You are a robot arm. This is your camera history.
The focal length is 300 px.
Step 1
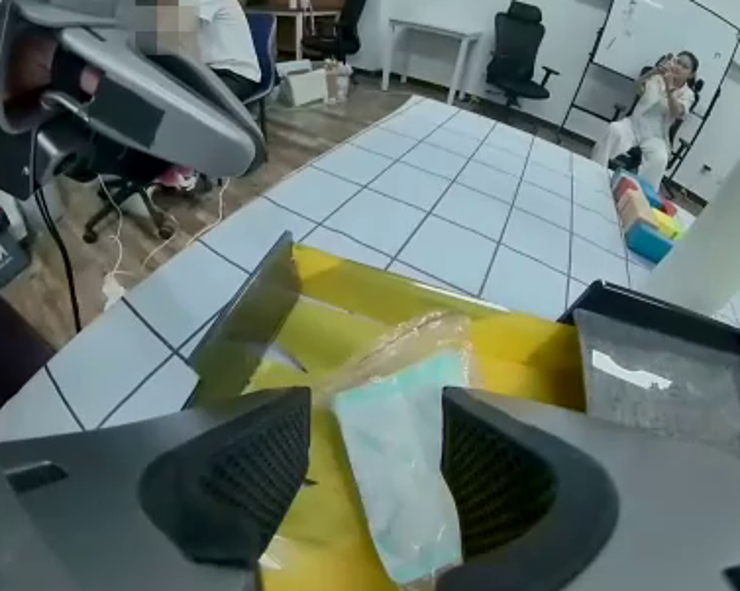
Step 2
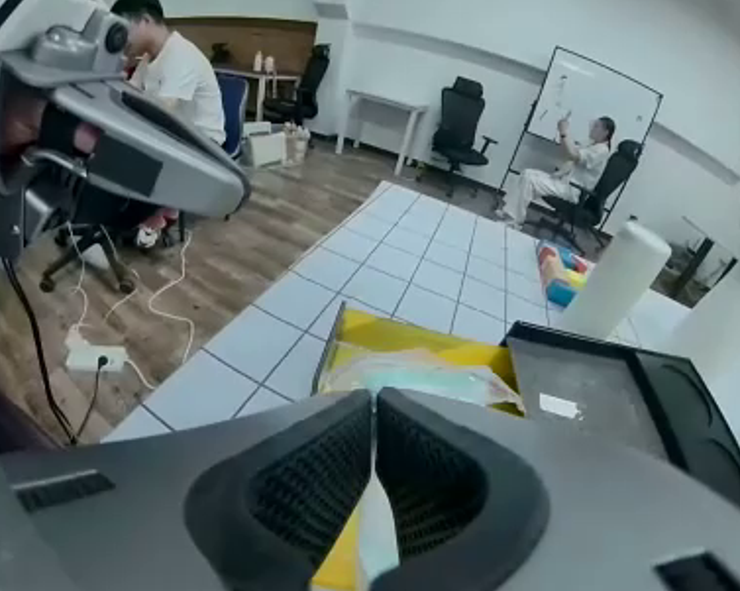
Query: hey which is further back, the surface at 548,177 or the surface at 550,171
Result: Between the surface at 548,177 and the surface at 550,171, the one lying at greater depth is the surface at 550,171.
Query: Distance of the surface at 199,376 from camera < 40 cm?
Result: Yes
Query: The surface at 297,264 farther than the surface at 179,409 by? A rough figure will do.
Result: Depth-wise, the surface at 297,264 exceeds the surface at 179,409 by 16 cm.
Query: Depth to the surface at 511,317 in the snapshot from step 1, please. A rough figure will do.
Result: The distance from the camera to the surface at 511,317 in the snapshot from step 1 comes out to 14 cm.
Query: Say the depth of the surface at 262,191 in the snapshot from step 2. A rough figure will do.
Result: Judging by eye, the surface at 262,191 in the snapshot from step 2 is 211 cm from the camera.
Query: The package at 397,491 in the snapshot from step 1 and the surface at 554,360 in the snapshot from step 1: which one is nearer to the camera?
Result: Out of the package at 397,491 in the snapshot from step 1 and the surface at 554,360 in the snapshot from step 1, closest to the camera is the package at 397,491 in the snapshot from step 1.
